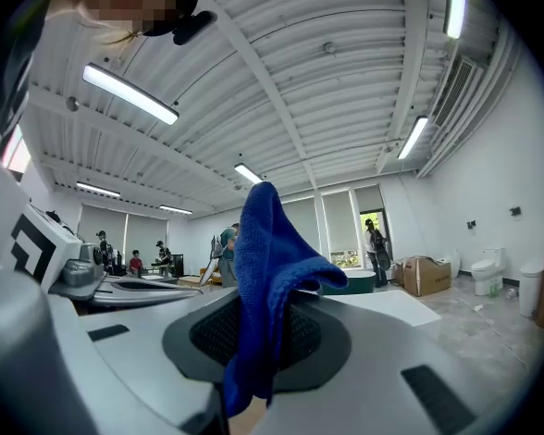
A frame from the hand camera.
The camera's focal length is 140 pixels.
**More than 6 m between the camera and the spot at pixel (355, 251)?**
no

**So how far away from us is the spot at pixel (166, 167) in this picture? Report lengths in meters. Digits only.**
2.48

**camera-to-spot at pixel (311, 160) minus camera-to-spot at pixel (145, 128)? Report lengths in meters. Digits only.**
1.47

**Please determine whether the spot at pixel (260, 230) is closer to the camera than the spot at pixel (142, 217).**
yes

**How far does the spot at pixel (226, 100) lie from the point of view of this shot? Report lengths in meters. Digits only.**
1.44

**Please compute the straight-line distance between the spot at pixel (226, 100) and the spot at pixel (355, 251). Report lengths in meters. Digits only.**
4.22

**Any idea how far the spot at pixel (260, 230) is from the spot at pixel (311, 160)? Report lengths in meters. Digits only.**
3.20

